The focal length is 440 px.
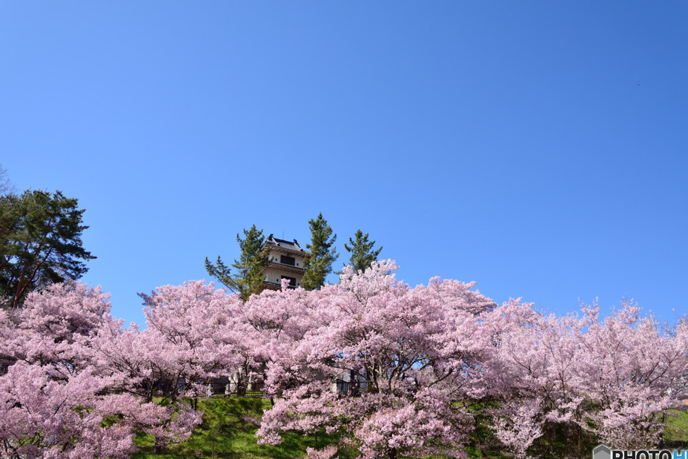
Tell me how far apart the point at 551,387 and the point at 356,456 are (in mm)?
8476

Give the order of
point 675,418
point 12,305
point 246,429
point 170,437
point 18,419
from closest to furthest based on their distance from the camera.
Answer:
point 18,419 < point 170,437 < point 246,429 < point 675,418 < point 12,305

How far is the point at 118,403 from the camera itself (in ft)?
53.6

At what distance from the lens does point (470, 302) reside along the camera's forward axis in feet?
103

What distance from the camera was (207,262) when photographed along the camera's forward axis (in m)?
45.3

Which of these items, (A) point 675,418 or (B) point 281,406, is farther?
(A) point 675,418

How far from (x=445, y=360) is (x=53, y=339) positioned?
776 inches

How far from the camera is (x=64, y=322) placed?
2648cm

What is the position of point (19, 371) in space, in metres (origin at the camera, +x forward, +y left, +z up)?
(12.96, 9.44, -4.13)

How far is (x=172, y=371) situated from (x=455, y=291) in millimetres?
19793

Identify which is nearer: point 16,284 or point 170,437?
point 170,437

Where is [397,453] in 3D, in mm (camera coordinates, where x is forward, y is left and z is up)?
(17773, -2111, -8921)

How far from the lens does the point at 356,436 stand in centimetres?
1654

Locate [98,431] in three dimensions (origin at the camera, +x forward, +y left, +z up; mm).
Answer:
(14408, 7911, -6548)

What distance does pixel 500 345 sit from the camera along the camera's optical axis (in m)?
21.2

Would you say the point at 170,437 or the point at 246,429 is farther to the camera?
the point at 246,429

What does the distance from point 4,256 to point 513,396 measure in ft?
113

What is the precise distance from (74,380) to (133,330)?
6.69 meters

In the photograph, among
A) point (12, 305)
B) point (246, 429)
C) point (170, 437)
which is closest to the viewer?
point (170, 437)

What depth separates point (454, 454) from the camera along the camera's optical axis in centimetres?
1676

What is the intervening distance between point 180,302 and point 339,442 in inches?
611

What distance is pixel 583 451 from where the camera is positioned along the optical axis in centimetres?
1983

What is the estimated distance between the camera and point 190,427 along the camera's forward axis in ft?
57.7
